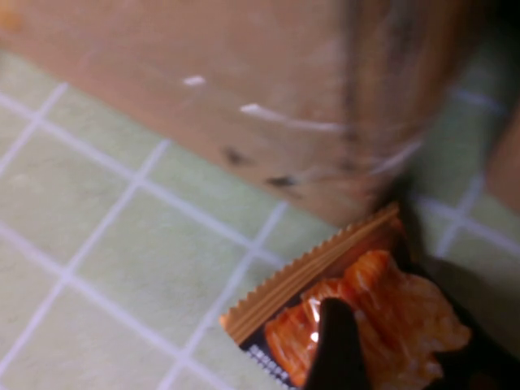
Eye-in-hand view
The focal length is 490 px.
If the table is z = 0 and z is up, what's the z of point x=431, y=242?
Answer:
Its height is 0 millimetres.
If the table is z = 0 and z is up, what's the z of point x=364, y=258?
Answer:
Its height is 19 millimetres.
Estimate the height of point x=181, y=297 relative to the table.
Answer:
Its height is 0 millimetres.
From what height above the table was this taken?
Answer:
It's 154 millimetres up.
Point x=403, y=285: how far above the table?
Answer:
Its height is 18 millimetres.
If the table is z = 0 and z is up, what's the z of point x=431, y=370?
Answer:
Its height is 19 millimetres.
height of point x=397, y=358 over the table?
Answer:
Its height is 21 millimetres.
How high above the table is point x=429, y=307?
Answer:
Its height is 18 millimetres.
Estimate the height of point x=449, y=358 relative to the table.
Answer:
It's 17 millimetres up.
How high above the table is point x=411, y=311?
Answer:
Its height is 19 millimetres.
